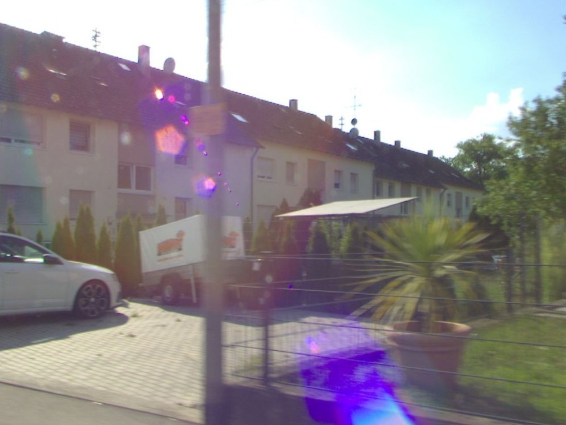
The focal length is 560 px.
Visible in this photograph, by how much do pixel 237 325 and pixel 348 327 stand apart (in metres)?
1.79

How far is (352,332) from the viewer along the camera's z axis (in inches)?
335

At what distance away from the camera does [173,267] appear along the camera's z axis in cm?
1136

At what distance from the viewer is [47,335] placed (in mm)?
7874

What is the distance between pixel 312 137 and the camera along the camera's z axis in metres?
38.9

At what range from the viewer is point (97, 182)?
2259 centimetres

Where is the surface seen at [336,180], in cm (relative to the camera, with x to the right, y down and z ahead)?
(367, -214, 3956)

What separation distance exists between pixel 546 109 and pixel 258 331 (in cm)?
863

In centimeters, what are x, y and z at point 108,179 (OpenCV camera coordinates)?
(-732, -134, 2301)

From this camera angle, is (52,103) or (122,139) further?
(122,139)

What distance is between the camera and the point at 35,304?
8.44 meters

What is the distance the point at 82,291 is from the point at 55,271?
22.6 inches

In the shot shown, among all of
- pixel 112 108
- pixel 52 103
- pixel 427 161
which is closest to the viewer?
pixel 52 103

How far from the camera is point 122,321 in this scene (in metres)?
9.32

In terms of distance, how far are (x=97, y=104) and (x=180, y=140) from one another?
468 centimetres

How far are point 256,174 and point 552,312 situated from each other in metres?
24.6

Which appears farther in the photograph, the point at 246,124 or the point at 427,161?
the point at 427,161

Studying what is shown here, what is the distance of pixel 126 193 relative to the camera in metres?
23.8

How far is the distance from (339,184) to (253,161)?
11.2 metres

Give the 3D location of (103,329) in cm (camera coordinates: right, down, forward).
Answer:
(-283, 176, 863)

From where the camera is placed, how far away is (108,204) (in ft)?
75.5

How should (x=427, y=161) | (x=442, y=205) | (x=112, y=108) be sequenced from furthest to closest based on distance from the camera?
(x=427, y=161) → (x=442, y=205) → (x=112, y=108)

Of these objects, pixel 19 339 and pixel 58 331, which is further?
pixel 58 331
